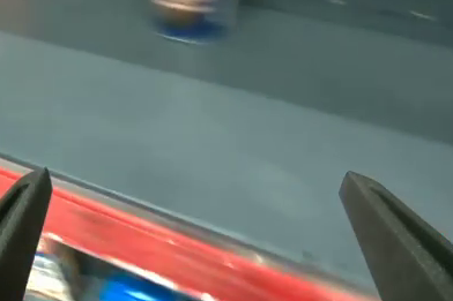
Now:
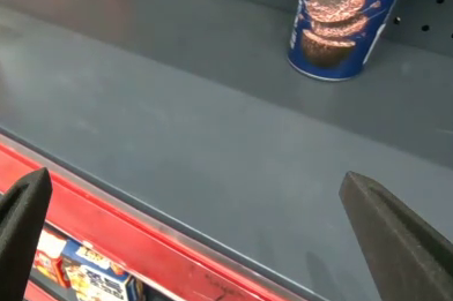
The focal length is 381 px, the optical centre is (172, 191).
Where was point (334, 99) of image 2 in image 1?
[201, 59]
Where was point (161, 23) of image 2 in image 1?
[46, 8]
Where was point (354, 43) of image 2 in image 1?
[210, 7]
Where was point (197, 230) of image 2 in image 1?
[70, 176]
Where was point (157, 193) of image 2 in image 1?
[35, 150]
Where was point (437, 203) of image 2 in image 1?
[282, 133]
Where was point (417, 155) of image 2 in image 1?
[269, 97]
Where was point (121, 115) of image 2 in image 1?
[4, 90]
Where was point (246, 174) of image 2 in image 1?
[117, 127]
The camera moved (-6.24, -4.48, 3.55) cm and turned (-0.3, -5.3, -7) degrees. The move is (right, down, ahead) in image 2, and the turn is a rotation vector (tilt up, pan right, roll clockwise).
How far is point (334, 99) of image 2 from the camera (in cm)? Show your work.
Match in image 1: (201, 59)
Lens distortion: small
Corrected for the turn = (201, 59) rotated by (0.3, 5.3, 7) degrees = (253, 62)
Shift in x = 253 - 334 = -81 px
Pixels from centre = 253 - 172 = 81 px
Depth = (focal length * move right - pixels from centre * move ahead) / shift = (381 * (-6.24) - 81 * 3.55) / (-81) = (-2377.44 - 287.55) / (-81) = -2664.99 / (-81) = 32.9 cm
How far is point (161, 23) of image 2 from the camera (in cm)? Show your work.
Match in image 1: (46, 8)
Lens distortion: small
Corrected for the turn = (46, 8) rotated by (0.3, 5.3, 7) degrees = (106, -2)
Shift in x = 106 - 161 = -55 px
Pixels from centre = 106 - 172 = -66 px
Depth = (focal length * move right - pixels from centre * move ahead) / shift = (381 * (-6.24) - (-66) * 3.55) / (-55) = (-2377.44 - (-234.3)) / (-55) = -2143.14 / (-55) = 39.0 cm
